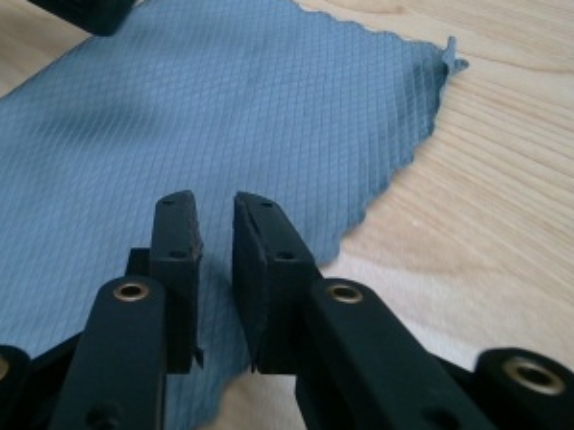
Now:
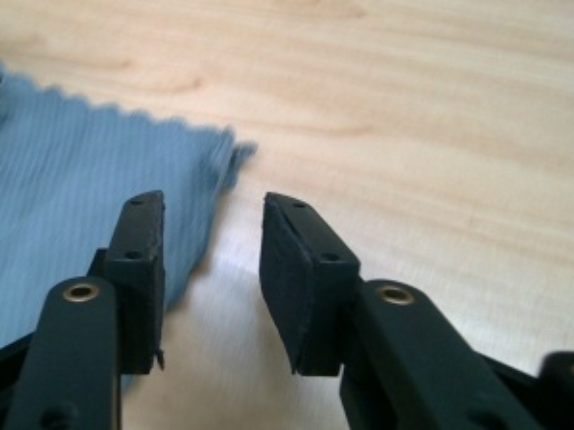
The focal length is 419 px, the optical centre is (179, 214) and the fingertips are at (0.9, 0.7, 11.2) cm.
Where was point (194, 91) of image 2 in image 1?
[398, 15]
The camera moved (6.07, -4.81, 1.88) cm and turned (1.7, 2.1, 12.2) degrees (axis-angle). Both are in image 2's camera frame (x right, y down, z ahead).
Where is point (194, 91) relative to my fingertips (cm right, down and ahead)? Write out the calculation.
Same point in image 1: (398, 15)
Lens distortion: small
Without the rotation = (398, 15) rotated by (-1.7, -2.1, -12.2) degrees = (332, -6)
Disparity in x = 332 − 194 = 138 px
Pixels from centre = 332 − 179 = 153 px
Depth = (focal length × move right − pixels from centre × move ahead) / disparity = (419 × 6.07 − 153 × 1.88) / 138 = (2543.33 − 287.64) / 138 = 2255.69 / 138 = 16.3 cm
Right of the camera = (x − centre x) × depth / focal length = (194 − 179) × 16.3 / 419 = 0.6 cm
Down from the camera = (y − centre y) × depth / focal length = (91 − 214) × 16.3 / 419 = -4.8 cm
Offset = (right, down, depth) − fingertips = (0.6, -4.8, 16.3) − (0.9, 0.7, 11.2) = (-0.3, -5.5, 5.1) cm
Between the fingers? no
